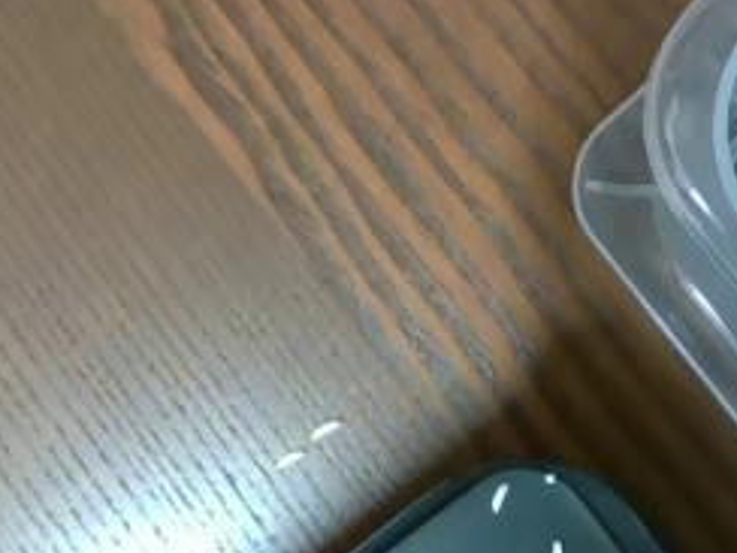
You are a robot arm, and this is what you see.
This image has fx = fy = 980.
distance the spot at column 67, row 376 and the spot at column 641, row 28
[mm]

157mm

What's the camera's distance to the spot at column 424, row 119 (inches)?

8.9in

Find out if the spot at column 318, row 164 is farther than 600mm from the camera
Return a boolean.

false

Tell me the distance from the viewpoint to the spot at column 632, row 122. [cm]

21.9cm

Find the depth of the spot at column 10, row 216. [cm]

24.0cm

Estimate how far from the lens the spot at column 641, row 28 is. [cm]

22.0cm

